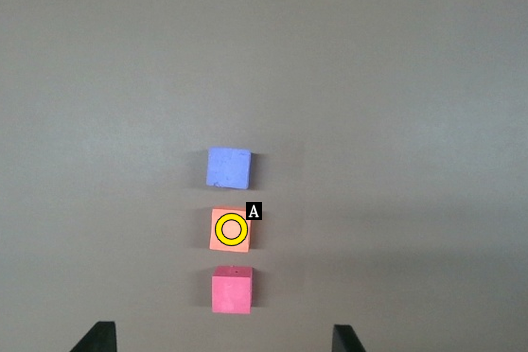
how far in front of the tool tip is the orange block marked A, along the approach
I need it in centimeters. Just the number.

40.1

